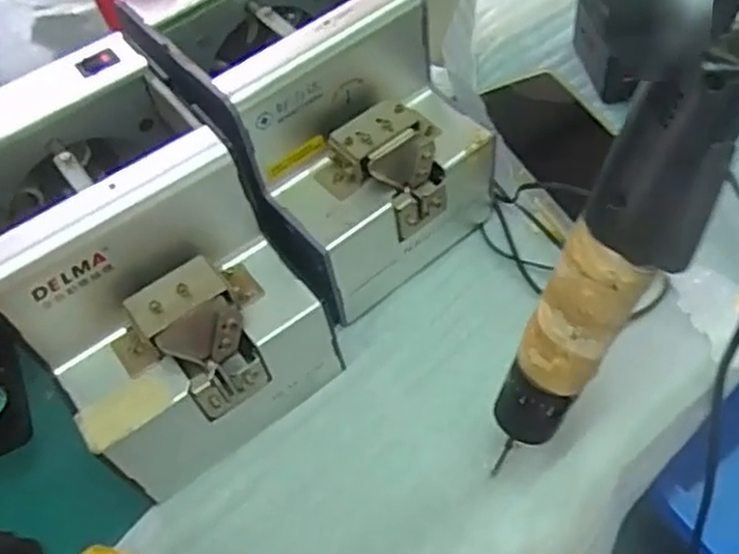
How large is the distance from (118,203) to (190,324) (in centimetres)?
6.3

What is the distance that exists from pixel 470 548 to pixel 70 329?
0.723 feet

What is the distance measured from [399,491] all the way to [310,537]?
51 millimetres

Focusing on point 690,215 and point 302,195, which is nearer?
point 690,215

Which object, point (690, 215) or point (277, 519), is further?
point (277, 519)

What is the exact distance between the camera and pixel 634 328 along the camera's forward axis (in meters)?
0.425

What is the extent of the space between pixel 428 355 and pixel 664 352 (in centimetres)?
13.2

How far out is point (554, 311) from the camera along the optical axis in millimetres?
314

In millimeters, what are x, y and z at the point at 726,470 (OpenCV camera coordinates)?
(298, 161, 604)

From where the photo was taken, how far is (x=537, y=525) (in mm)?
374

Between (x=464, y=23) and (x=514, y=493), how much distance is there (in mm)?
296

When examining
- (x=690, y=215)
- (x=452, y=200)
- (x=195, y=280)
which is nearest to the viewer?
(x=690, y=215)

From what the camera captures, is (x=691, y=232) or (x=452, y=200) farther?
(x=452, y=200)

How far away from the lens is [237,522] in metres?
0.393

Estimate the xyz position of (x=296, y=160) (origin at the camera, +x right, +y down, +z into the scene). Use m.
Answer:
(-0.039, -0.063, 0.409)

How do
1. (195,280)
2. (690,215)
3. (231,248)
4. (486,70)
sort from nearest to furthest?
(690,215) < (195,280) < (231,248) < (486,70)

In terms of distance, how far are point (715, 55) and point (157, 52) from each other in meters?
0.267

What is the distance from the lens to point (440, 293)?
45.3cm

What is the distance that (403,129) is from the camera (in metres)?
0.402

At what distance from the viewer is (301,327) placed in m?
0.378

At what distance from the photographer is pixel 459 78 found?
1.588 ft

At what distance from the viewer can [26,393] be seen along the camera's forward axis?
44.1 centimetres

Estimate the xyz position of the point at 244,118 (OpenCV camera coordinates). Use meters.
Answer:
(-0.060, -0.078, 0.371)
